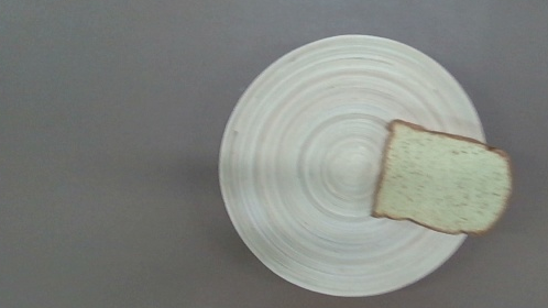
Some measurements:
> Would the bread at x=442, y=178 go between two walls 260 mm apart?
yes
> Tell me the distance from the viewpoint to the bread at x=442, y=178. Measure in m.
Depth: 0.473 m.
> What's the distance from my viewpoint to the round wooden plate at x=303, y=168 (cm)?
Roughly 50.5 cm from the viewpoint.
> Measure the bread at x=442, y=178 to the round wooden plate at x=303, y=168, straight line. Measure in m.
It comes to 0.161 m.
